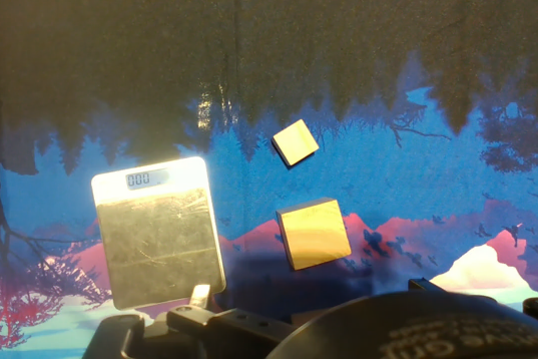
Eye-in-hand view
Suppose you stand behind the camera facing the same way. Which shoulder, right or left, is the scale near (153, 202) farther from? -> Right.
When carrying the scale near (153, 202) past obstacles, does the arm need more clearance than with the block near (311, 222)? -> Yes.
